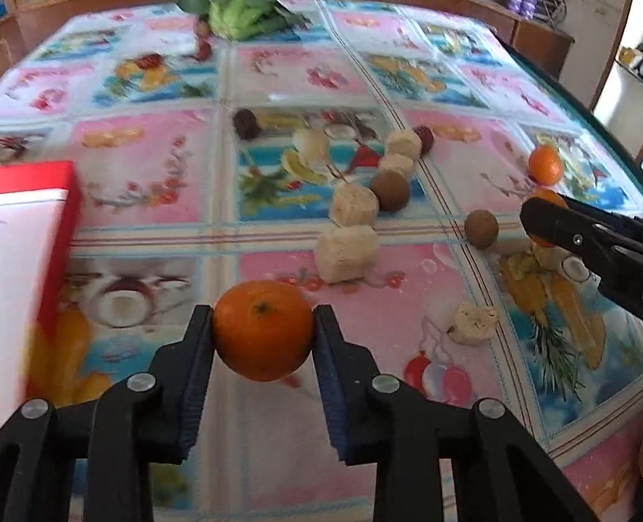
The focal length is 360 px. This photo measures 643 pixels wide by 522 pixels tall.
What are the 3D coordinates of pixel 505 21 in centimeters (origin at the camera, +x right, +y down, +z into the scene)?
(81.2, -92.9, 109.1)

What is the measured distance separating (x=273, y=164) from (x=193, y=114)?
9.1cm

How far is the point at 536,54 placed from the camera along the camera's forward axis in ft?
3.87

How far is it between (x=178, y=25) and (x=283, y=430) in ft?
1.69

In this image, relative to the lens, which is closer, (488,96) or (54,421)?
(54,421)

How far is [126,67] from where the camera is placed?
30.9 centimetres

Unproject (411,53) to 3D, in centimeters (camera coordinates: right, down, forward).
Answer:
(13.0, -26.9, 41.1)

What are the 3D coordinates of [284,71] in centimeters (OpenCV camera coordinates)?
(-3.2, -18.9, 32.4)

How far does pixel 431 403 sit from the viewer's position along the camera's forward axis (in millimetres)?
78

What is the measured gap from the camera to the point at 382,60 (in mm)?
375

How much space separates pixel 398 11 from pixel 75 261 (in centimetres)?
60.9

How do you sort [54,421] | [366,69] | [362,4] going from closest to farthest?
1. [54,421]
2. [366,69]
3. [362,4]

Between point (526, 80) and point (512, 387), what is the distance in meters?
0.49

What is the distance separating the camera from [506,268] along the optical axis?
0.670ft

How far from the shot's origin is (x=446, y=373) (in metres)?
0.16

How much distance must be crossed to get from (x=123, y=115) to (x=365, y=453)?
30.1 centimetres

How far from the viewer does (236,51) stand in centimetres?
35.0

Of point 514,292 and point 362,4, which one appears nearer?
point 514,292

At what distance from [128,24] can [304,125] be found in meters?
0.40

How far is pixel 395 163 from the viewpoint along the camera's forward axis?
22.7 centimetres

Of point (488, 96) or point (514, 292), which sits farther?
point (488, 96)

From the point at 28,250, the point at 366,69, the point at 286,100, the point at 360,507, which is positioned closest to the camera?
the point at 360,507

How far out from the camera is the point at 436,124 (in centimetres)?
29.5
